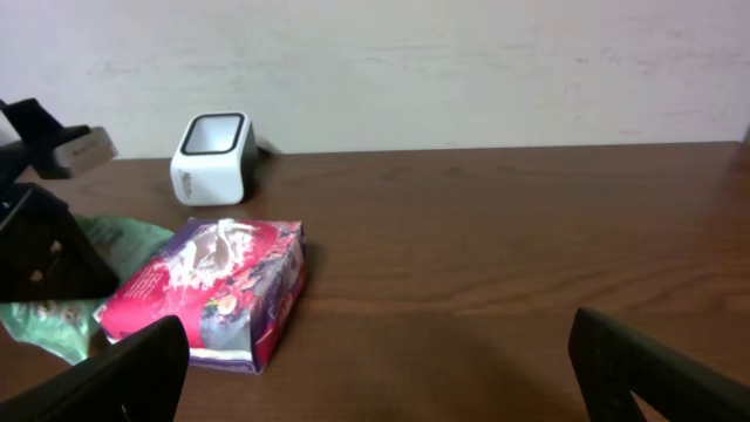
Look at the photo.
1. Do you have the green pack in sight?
Yep
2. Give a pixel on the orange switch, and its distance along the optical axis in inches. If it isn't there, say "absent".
absent
